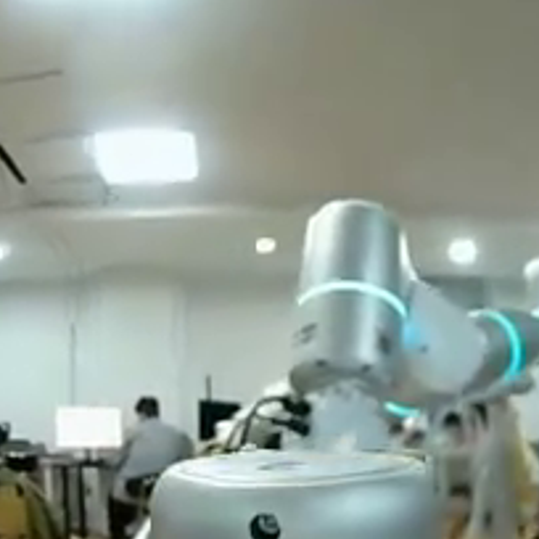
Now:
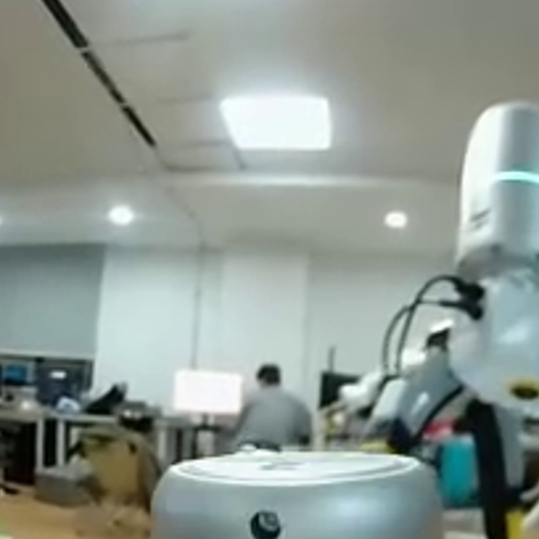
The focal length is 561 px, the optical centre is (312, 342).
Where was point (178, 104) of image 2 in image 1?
[48, 141]
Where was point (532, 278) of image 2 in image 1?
[359, 387]
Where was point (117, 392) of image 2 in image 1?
[0, 432]
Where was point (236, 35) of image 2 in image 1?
[105, 73]
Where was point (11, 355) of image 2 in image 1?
out of view
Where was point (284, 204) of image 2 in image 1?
[154, 235]
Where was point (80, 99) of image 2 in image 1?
out of view
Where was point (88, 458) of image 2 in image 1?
out of view
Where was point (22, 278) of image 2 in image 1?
out of view
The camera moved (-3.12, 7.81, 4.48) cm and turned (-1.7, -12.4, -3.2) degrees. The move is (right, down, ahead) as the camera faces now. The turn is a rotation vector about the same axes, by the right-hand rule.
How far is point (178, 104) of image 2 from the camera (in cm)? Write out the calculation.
Match in image 1: (48, 141)
Lens distortion: too large to triangulate
Depth ≈ 296.5 cm
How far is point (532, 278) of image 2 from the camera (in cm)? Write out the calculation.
Match in image 1: (359, 387)
Lens distortion: too large to triangulate
Depth ≈ 39.9 cm
